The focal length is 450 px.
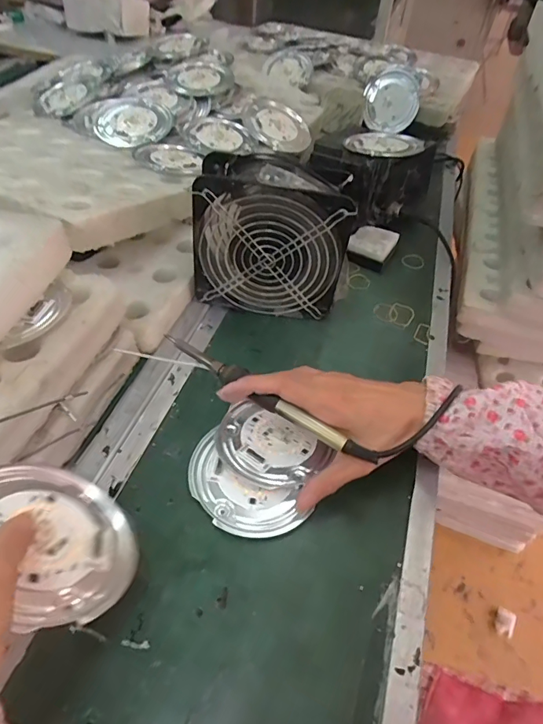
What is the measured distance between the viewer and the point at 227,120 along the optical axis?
663mm

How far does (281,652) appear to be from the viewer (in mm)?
288

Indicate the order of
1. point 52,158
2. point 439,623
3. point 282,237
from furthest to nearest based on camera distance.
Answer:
point 439,623
point 52,158
point 282,237

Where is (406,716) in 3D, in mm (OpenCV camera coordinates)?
(80, 211, 267)

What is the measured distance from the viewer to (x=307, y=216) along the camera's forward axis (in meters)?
0.408

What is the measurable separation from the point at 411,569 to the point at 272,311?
0.287 meters

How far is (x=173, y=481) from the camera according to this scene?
36.2 cm

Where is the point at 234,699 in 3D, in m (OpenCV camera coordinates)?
(-0.023, 0.204, 0.271)

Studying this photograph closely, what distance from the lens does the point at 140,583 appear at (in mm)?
310

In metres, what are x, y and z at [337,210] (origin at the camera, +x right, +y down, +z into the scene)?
(0.059, -0.137, 0.406)

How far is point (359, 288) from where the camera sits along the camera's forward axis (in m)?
0.540

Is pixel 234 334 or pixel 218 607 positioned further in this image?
pixel 234 334

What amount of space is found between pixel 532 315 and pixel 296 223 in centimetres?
33.4

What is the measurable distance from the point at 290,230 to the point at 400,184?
0.929ft

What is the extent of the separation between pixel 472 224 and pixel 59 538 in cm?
70.6

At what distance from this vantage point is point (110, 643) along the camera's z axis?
286 mm

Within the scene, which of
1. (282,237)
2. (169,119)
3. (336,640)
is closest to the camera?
(336,640)

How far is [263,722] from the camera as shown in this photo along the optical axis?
26.5 cm

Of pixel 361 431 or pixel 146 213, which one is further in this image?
pixel 146 213

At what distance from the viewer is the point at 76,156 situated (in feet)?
1.818

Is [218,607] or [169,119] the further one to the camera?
[169,119]

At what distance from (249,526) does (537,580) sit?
1.138 m

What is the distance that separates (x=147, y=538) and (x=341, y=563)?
0.143 meters
